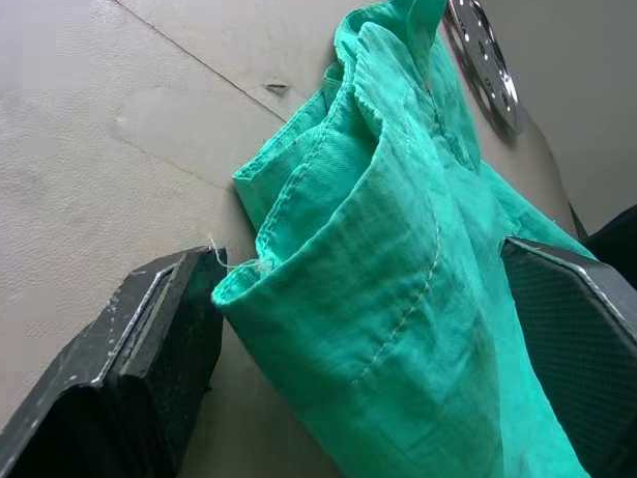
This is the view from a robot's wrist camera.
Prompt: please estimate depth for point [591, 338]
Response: 6.7 cm

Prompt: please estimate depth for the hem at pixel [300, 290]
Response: 7.6 cm

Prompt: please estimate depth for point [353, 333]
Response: 8.2 cm

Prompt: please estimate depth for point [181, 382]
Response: 6.9 cm

